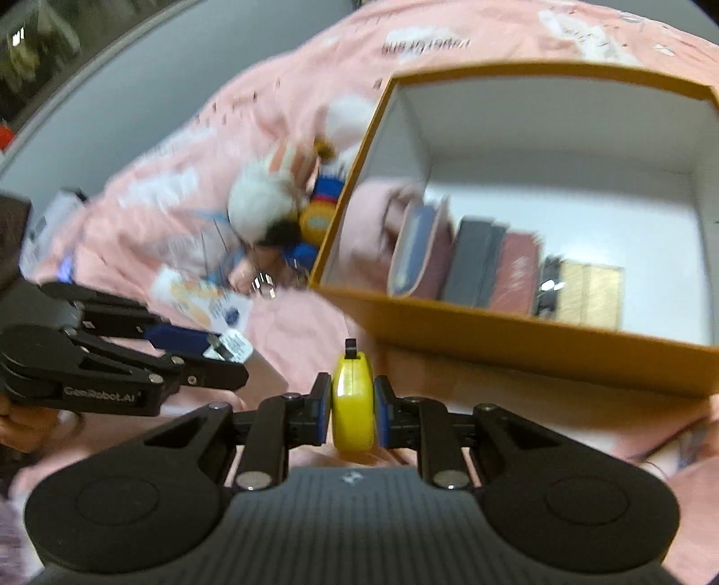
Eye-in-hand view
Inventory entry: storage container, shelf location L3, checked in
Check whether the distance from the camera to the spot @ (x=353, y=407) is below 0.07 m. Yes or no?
No.
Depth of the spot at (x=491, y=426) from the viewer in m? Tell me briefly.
Looks like 0.076 m.
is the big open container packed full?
No, much of its white floor is bare.
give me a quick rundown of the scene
A black gripper in the foreground holds a small yellow object in front of an open white box with brown edges and a row of small items inside. A second black gripper at left holds a whitish object. Everything is over pink patterned fabric, with colorful toy-like items in the background.
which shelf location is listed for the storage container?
The shelf location is L3.
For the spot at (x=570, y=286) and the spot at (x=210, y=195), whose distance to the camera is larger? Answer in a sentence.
The spot at (x=210, y=195) is the farther one.
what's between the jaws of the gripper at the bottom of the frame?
a yellow rounded object with a black tip
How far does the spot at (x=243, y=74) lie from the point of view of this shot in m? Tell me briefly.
About 0.717 m from the camera.
